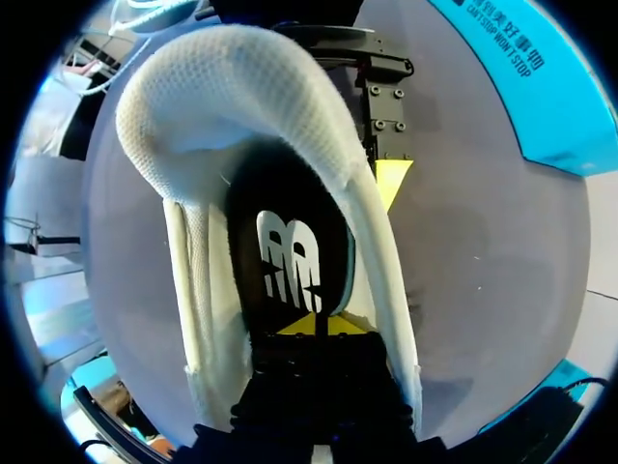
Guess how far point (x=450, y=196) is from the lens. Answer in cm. 13.0 centimetres
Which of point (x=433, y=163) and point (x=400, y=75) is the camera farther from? point (x=433, y=163)
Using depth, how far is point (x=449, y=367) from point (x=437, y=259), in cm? 11.2 centimetres
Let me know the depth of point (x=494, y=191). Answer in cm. 12.8 centimetres
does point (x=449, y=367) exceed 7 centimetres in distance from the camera yes
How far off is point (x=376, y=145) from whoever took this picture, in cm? 9.1 centimetres
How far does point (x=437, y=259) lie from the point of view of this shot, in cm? 13.3 centimetres
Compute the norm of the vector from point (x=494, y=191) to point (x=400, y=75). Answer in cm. 12.9 centimetres
